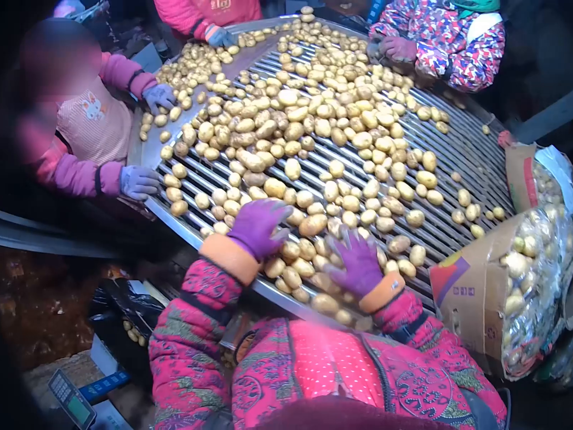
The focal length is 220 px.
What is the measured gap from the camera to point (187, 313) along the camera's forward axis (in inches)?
11.30

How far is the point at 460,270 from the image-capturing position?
36.3 centimetres

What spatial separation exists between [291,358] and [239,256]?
170mm

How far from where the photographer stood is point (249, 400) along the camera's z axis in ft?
0.555

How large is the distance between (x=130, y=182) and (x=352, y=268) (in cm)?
58.8

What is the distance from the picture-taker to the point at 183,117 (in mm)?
632

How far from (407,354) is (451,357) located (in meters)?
0.110

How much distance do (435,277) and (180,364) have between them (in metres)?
0.574

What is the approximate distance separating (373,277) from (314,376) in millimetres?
238

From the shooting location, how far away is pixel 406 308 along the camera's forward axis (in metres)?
0.325

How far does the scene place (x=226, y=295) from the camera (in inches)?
12.74

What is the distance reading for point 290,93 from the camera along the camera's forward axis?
21.36 inches

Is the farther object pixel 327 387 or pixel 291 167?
pixel 291 167

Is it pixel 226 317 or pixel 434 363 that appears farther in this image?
pixel 226 317

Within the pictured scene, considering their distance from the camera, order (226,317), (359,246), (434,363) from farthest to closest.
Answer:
(359,246) → (226,317) → (434,363)

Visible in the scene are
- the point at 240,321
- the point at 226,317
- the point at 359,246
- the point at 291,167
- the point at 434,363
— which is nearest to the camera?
the point at 434,363

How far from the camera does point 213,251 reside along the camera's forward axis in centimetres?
33.3

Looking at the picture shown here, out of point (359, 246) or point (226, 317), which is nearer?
point (226, 317)

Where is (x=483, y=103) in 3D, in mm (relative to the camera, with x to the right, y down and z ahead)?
(949, -574, 655)

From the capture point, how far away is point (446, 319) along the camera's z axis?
386 millimetres

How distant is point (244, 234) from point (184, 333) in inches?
7.65

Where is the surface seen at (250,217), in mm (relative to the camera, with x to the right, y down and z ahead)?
(-65, 5, 391)

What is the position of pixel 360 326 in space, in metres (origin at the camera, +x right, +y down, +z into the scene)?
(0.163, 0.258, 0.439)
